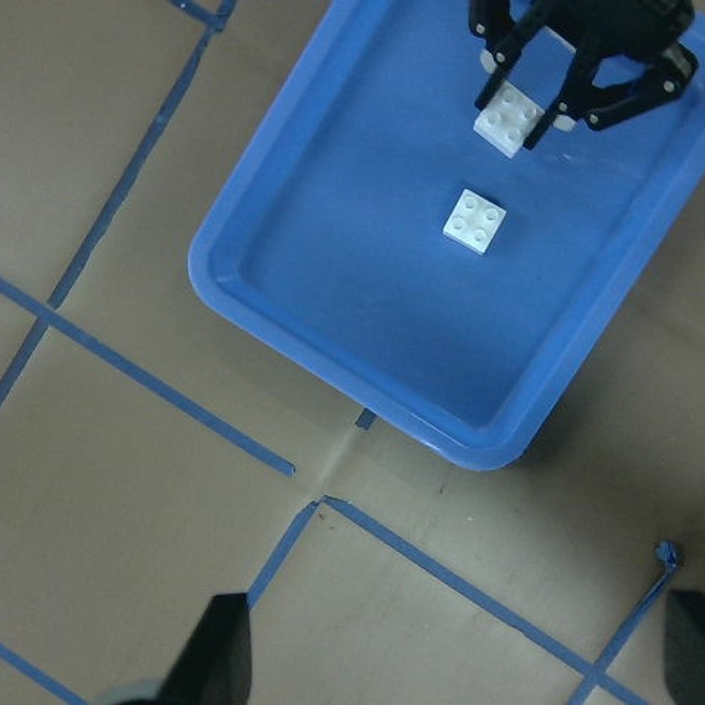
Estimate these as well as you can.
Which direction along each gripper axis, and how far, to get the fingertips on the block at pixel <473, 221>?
right by 1.3 in, then up by 4.6 in, then forward by 12.8 in
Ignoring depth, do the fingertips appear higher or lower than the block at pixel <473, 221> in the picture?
lower
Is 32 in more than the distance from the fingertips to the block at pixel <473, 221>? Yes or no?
yes
